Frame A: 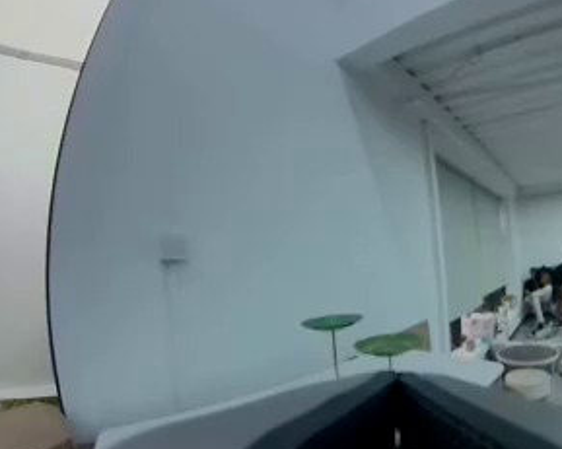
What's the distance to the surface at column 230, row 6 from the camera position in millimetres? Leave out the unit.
1221

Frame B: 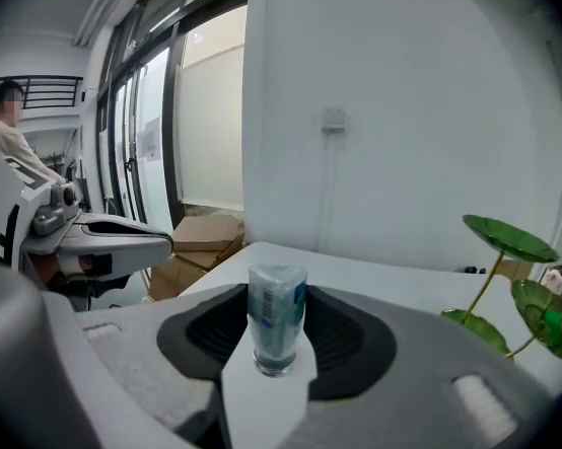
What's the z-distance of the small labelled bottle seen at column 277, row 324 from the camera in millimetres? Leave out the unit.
90

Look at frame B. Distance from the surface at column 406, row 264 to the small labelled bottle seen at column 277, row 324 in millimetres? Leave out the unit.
740

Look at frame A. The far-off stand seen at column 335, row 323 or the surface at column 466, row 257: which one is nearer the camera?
far-off stand seen at column 335, row 323

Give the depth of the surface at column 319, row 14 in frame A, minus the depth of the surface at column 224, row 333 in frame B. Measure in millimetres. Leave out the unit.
1523

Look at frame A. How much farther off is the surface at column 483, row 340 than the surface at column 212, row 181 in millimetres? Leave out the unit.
1504

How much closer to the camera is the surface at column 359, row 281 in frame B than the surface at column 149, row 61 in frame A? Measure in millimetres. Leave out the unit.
570

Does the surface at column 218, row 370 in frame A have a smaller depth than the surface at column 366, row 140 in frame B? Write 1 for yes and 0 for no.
0

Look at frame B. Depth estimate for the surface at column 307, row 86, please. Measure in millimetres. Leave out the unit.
442

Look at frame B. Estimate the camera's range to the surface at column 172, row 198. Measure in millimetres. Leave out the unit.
1188

